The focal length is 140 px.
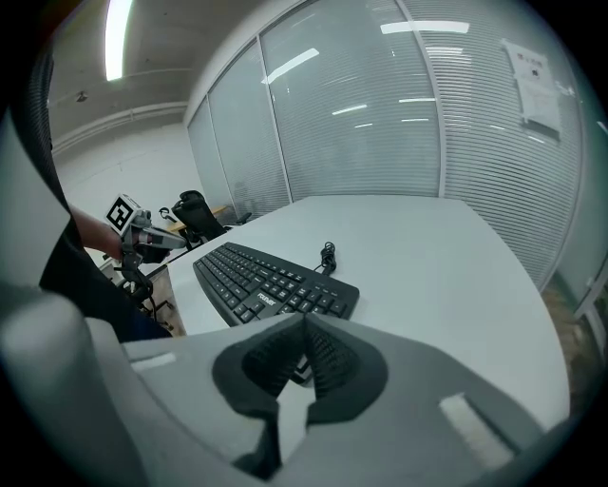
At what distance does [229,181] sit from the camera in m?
1.707

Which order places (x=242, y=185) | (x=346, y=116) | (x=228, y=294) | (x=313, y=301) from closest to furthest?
(x=313, y=301)
(x=228, y=294)
(x=346, y=116)
(x=242, y=185)

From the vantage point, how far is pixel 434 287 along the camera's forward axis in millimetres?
189

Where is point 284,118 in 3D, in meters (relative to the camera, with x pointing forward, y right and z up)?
(0.902, -0.147, 0.953)

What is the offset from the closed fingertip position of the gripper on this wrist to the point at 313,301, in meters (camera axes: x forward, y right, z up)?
(0.080, 0.021, -0.027)

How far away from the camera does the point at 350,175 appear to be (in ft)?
2.823

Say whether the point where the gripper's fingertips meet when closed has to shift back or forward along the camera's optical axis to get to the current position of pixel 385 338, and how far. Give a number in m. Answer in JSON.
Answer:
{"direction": "back", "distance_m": 0.042}

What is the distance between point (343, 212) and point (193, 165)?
314.9cm

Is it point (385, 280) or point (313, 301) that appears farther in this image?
point (385, 280)

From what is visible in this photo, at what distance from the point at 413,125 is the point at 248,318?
1.019 m

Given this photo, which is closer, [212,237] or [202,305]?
[202,305]

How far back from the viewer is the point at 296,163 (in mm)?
1039

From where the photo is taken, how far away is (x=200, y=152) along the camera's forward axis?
1891 millimetres

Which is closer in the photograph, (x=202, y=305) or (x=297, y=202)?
(x=202, y=305)

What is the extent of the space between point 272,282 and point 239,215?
76.53 inches

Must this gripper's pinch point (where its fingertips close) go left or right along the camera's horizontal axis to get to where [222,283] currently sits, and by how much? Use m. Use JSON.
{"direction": "left", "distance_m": 0.151}

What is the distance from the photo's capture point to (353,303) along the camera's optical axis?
177mm

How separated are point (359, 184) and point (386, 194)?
18.0cm

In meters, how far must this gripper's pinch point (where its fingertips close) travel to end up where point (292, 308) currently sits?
0.086

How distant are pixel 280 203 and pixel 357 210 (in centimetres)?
92.3

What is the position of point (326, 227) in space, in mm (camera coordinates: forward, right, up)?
(481, 77, 48)

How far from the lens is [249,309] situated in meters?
0.187

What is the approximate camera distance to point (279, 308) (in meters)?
0.183

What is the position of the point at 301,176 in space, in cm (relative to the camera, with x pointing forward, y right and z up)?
(107.6, -1.6, 51.7)

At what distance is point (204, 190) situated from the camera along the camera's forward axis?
2371 mm

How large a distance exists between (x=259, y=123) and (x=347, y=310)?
150.6cm

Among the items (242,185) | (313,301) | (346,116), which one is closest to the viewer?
(313,301)
